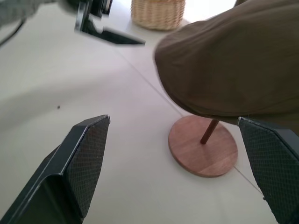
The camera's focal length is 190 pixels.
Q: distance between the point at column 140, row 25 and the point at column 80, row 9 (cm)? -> 44.9 centimetres
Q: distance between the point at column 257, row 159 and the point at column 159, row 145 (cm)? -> 27.9 centimetres
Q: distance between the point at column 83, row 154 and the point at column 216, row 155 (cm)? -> 32.3 centimetres
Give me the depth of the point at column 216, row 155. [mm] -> 346 millimetres
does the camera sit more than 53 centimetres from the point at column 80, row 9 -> Nope
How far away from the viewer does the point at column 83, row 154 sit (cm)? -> 6.8 centimetres
